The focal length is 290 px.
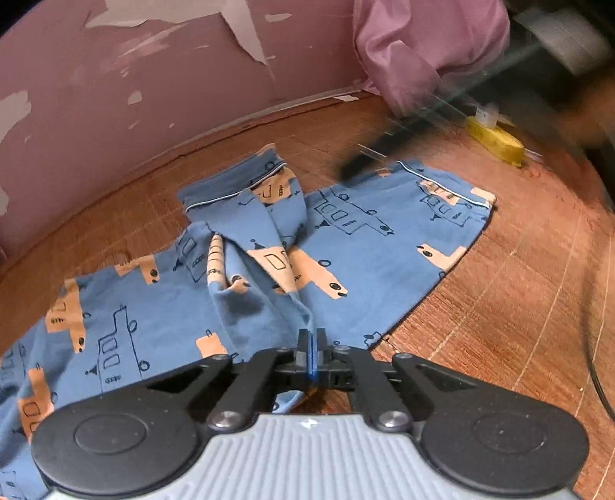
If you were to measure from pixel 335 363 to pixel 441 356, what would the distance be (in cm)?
9.9

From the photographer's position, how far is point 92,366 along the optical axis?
0.162 meters

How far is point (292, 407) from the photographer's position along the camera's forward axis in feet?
0.481

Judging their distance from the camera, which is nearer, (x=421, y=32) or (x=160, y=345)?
(x=160, y=345)

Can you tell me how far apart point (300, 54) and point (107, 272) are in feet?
1.929

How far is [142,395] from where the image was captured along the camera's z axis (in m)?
0.062

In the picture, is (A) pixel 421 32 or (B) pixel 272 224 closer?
(B) pixel 272 224

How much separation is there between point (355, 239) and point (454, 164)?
22.1 centimetres

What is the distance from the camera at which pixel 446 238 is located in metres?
0.235

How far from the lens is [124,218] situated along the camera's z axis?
30.9cm

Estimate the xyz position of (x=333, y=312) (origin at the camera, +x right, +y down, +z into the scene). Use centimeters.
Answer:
(1.5, 3.2, 19.1)

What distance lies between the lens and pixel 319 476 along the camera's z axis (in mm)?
43

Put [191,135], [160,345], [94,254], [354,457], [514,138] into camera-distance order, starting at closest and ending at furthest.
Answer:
1. [354,457]
2. [160,345]
3. [94,254]
4. [514,138]
5. [191,135]

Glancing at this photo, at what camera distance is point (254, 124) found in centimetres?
47.6

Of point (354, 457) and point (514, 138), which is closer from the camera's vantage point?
point (354, 457)

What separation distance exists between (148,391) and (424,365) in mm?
84

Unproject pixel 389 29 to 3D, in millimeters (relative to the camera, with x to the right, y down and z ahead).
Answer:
(161, -481, 413)

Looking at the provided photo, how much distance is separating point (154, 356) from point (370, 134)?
420 mm

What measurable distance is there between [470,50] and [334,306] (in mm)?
683

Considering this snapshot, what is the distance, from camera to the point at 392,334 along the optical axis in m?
0.178

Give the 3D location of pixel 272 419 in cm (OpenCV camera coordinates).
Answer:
(-0.9, 3.7, 6.2)

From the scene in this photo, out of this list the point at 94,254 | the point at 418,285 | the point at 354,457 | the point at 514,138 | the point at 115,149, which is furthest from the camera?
the point at 115,149

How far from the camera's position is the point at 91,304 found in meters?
0.201
